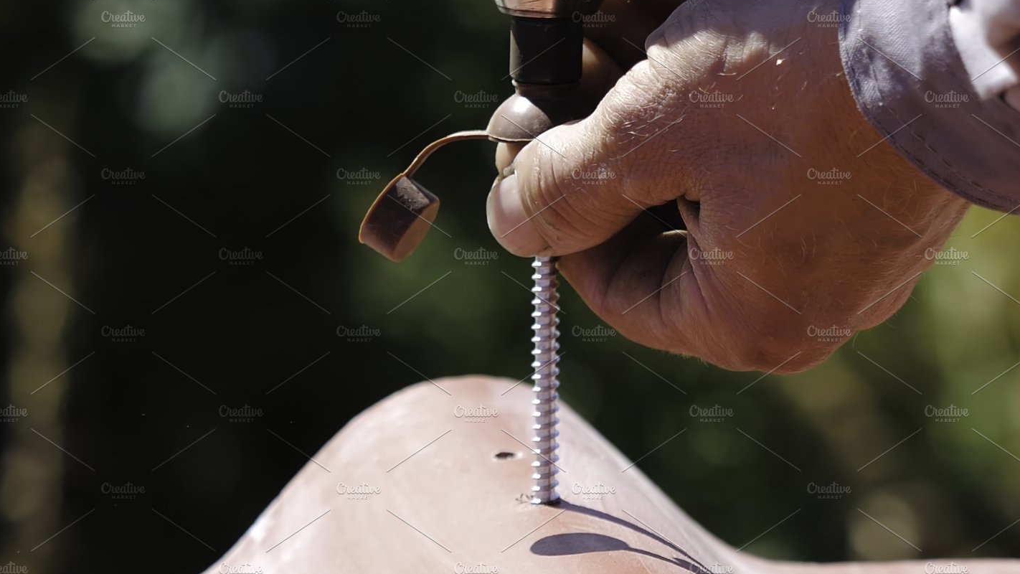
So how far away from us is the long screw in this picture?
61.1 centimeters
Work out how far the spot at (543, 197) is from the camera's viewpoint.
62.5 centimeters
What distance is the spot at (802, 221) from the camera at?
60.3 centimeters
